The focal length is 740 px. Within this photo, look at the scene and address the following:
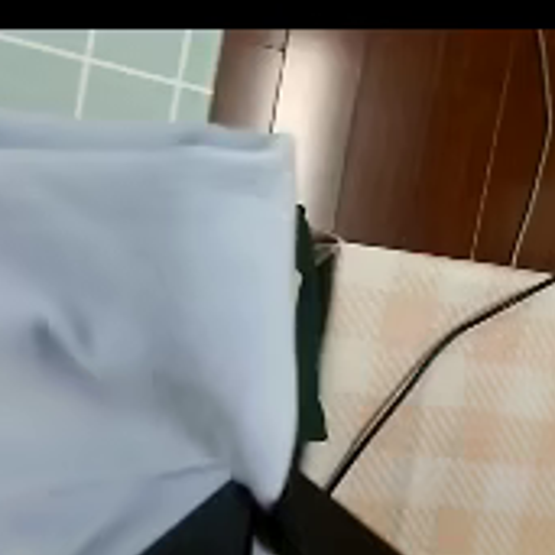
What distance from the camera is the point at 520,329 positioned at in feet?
1.80

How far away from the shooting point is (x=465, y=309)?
53.3 centimetres

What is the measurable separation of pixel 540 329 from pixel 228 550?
1.518 ft

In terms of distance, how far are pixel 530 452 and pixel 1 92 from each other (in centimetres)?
43.6

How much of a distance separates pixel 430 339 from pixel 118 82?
0.27m

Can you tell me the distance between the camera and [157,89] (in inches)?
18.06

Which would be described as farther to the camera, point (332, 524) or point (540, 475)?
point (540, 475)

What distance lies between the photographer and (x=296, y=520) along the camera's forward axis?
0.15 metres

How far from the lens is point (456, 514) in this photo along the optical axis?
53.1 centimetres

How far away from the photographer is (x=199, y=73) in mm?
467

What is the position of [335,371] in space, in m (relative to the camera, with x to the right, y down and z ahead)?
(0.039, 0.064, 0.500)

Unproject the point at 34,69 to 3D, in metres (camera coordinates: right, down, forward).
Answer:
(-0.139, -0.118, 0.436)

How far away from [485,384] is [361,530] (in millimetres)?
413

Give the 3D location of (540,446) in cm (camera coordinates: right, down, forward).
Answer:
(19.7, 12.7, 55.5)

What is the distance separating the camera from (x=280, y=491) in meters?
0.17

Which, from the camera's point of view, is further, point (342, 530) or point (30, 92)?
point (30, 92)

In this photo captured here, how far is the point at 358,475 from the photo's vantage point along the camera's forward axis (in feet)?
1.66

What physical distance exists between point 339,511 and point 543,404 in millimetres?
440

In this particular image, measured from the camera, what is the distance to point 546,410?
0.56 meters

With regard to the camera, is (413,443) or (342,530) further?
(413,443)

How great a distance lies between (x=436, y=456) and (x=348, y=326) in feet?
0.39
